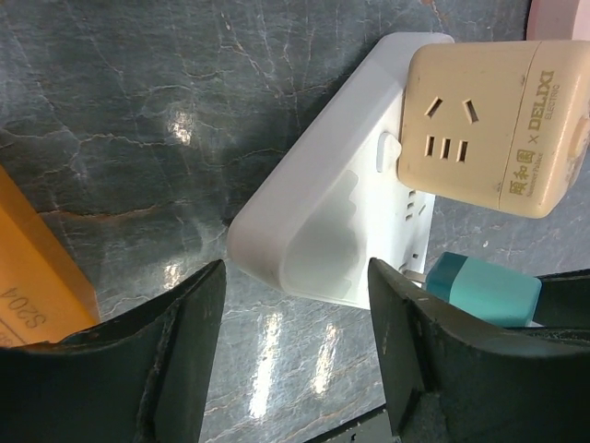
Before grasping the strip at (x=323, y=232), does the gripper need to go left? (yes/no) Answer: no
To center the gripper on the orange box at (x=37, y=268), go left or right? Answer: left
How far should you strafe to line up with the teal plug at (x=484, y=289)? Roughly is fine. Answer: right 3 in
